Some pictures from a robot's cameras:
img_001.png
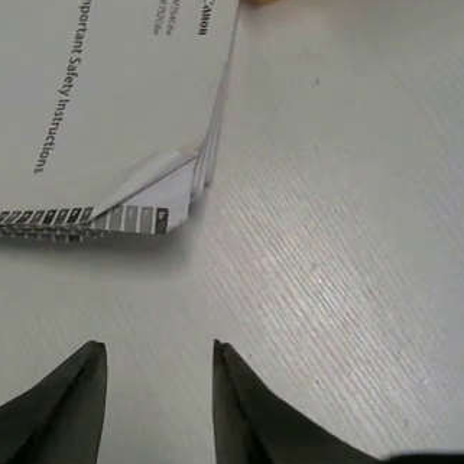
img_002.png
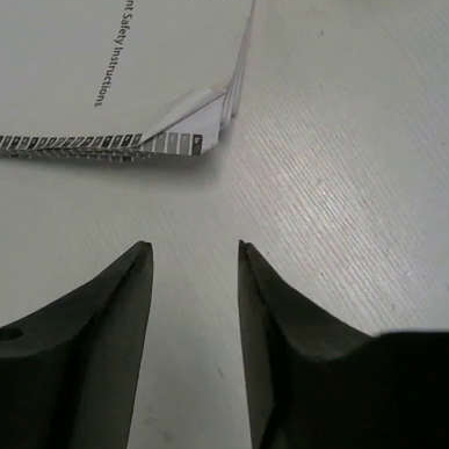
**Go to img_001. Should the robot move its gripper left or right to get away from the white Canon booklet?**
Right

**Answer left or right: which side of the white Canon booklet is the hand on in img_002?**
Right

